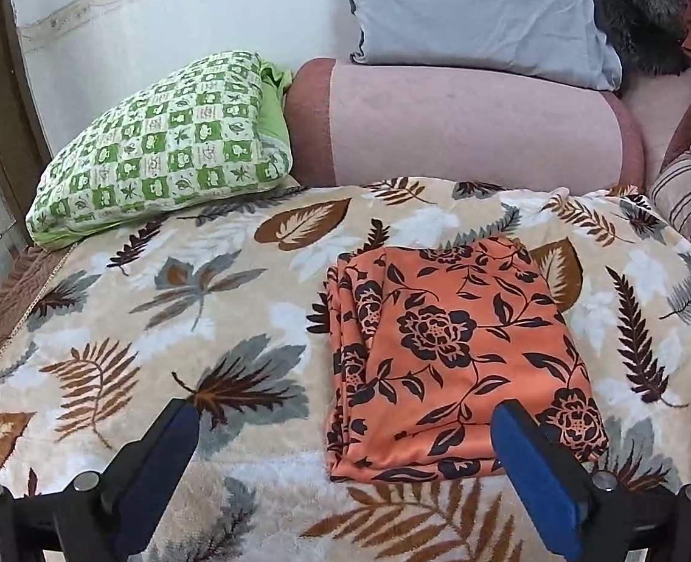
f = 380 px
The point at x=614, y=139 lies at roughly 61.2 centimeters from the camera.
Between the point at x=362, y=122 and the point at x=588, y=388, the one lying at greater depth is the point at x=362, y=122.
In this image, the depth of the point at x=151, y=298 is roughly 45.3 centimeters.
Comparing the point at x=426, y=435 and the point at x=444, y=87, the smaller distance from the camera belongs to the point at x=426, y=435.
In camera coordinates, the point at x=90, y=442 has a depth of 27.5 centimeters.
